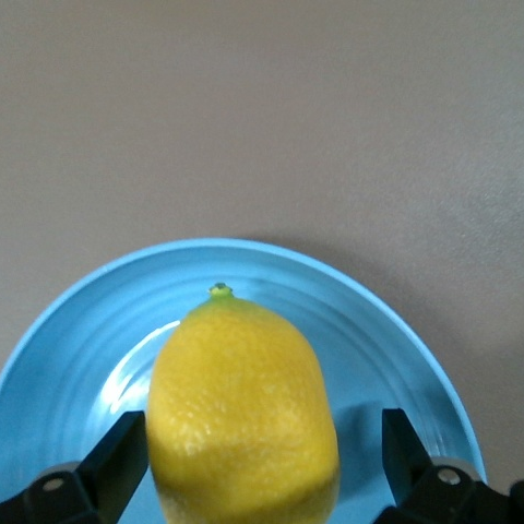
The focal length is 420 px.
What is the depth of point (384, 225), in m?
0.17
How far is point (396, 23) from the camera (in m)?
0.17
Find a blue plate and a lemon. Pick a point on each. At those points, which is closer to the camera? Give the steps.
Blue plate: pixel (78, 370), depth: about 16.9 cm
Lemon: pixel (242, 448), depth: about 11.3 cm
Compare the depths: 11.3 < 16.9
Closer: lemon
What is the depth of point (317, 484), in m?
0.12
